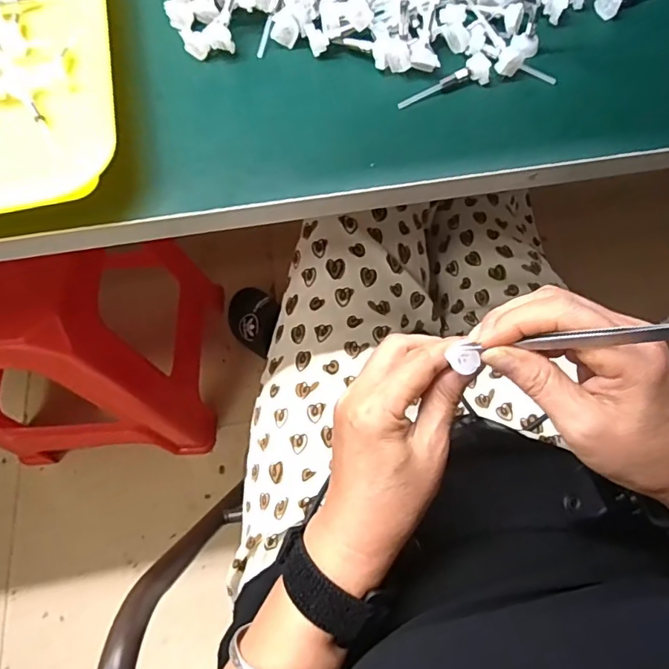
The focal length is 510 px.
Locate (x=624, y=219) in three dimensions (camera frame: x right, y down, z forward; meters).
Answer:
(0.582, -0.229, 0.956)

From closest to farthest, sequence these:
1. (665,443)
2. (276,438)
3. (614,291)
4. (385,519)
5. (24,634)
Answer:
1. (665,443)
2. (385,519)
3. (276,438)
4. (24,634)
5. (614,291)

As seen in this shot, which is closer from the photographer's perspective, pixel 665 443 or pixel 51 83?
pixel 665 443

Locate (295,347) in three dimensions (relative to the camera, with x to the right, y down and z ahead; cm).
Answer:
(-3.3, 1.2, 46.7)

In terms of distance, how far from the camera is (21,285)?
58.2 cm

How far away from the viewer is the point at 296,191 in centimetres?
31.4

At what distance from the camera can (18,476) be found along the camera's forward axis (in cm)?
100.2

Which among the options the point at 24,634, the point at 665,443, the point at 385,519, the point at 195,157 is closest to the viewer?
the point at 665,443

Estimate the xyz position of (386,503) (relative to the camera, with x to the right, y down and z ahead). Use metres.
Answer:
(0.028, 0.088, 0.263)

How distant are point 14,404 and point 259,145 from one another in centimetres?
93.0

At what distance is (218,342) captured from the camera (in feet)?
3.376

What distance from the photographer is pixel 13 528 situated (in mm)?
970

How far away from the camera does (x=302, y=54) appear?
35.9cm

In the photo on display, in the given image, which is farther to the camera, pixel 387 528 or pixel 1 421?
pixel 1 421

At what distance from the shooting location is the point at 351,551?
0.864 ft

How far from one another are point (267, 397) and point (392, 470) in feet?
0.755

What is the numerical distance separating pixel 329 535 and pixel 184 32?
1.103 feet

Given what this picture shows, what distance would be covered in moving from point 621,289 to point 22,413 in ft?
4.039

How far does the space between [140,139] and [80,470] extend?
2.698 feet

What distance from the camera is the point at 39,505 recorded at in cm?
97.6

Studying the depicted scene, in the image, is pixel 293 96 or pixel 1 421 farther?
pixel 1 421

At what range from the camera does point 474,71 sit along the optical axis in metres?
0.338

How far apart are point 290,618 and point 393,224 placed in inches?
13.47
